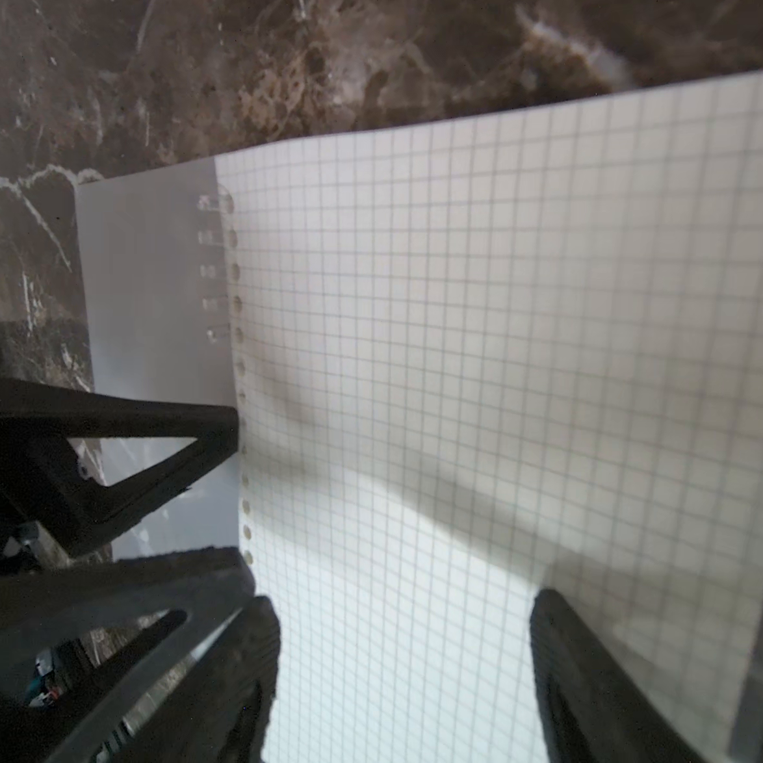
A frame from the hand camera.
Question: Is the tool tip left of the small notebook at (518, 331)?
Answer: Yes

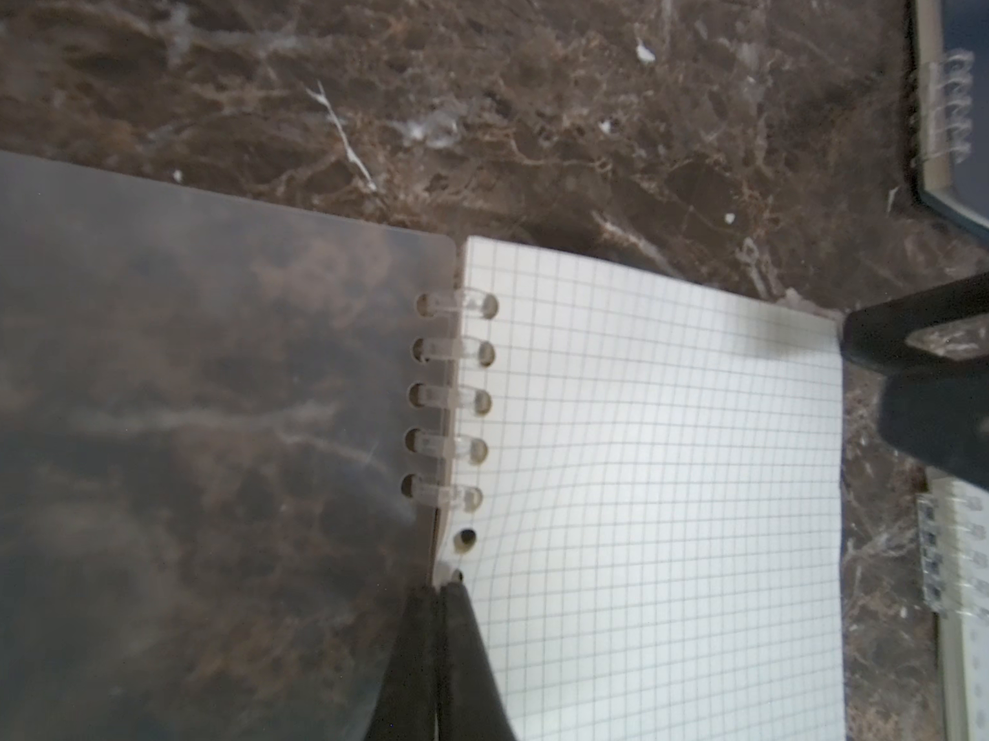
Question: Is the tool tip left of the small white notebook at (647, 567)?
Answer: Yes

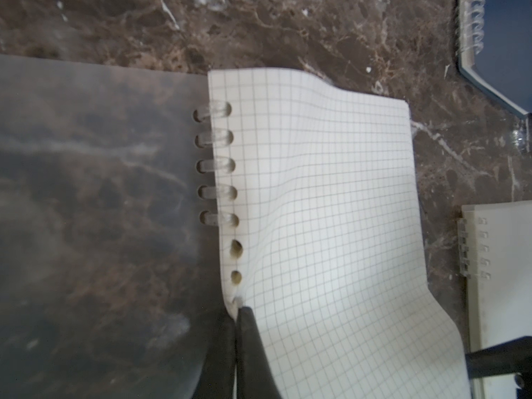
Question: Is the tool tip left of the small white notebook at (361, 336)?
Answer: Yes

